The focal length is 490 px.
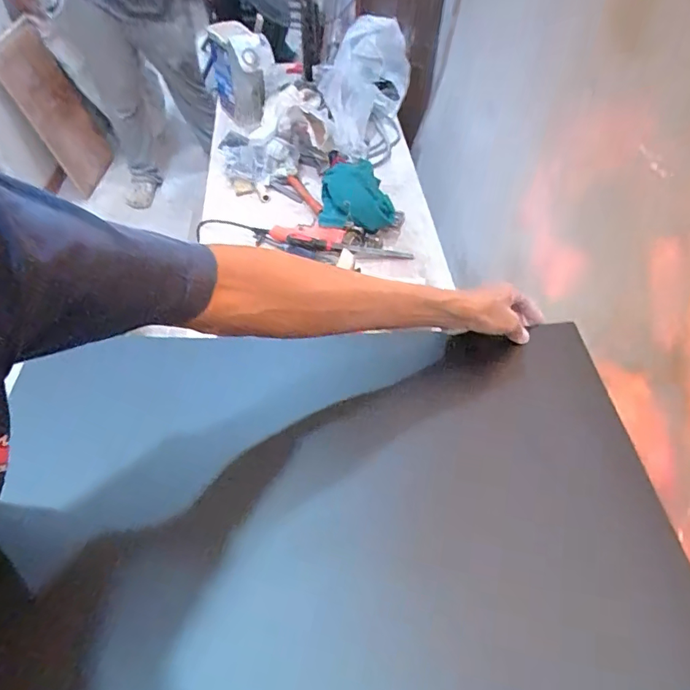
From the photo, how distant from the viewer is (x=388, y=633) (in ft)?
1.61

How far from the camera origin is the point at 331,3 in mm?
2139

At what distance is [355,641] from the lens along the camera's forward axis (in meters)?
0.49

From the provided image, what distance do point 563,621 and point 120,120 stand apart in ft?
8.01

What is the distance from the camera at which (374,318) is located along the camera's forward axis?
1.594 ft

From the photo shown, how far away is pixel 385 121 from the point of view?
6.309 feet

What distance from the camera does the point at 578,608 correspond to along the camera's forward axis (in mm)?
459

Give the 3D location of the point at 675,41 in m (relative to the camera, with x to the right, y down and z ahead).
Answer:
(0.470, -0.432, 0.694)

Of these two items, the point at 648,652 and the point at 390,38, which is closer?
the point at 648,652

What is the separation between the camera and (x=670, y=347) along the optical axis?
70.9 cm

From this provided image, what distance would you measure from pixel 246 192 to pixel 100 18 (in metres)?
1.11

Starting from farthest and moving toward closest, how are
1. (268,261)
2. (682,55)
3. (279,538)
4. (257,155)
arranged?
(257,155)
(682,55)
(279,538)
(268,261)

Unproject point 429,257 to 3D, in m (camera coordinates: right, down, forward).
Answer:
(0.225, -0.233, 1.300)

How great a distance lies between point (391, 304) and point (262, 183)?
1055 mm

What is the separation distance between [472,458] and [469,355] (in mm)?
149

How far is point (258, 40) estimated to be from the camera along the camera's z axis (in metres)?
1.42

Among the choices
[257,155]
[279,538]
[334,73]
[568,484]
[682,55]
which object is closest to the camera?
[568,484]

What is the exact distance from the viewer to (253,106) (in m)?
1.60

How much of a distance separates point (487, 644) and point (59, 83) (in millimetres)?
2559

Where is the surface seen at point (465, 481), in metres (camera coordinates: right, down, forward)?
(0.119, 0.135, 0.482)

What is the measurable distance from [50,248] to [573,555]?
0.49 metres

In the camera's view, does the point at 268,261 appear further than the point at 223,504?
No
